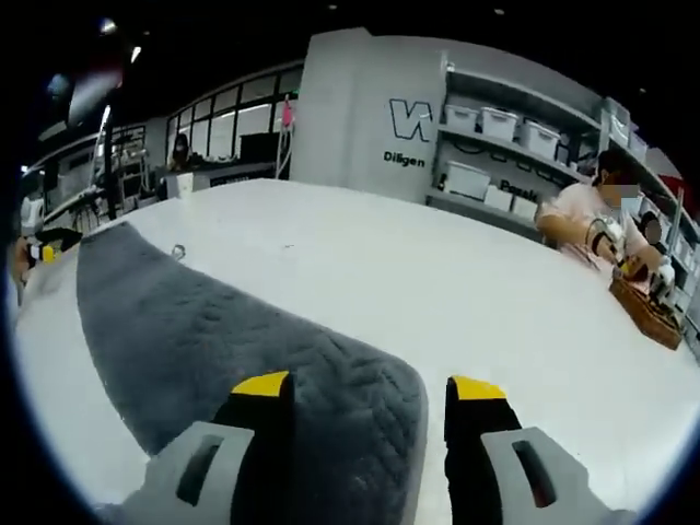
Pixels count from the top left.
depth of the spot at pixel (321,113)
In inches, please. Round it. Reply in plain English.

Its depth is about 87 inches.

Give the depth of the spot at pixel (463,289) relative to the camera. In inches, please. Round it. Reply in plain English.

Close to 12 inches.

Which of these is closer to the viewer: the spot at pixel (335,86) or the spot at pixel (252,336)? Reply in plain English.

Going with the spot at pixel (252,336).

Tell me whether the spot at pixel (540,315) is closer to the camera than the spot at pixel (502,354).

no

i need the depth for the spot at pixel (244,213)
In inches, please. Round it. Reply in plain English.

Estimated at 19 inches.

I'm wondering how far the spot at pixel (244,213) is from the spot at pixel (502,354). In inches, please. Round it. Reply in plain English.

Best guess: 22 inches.

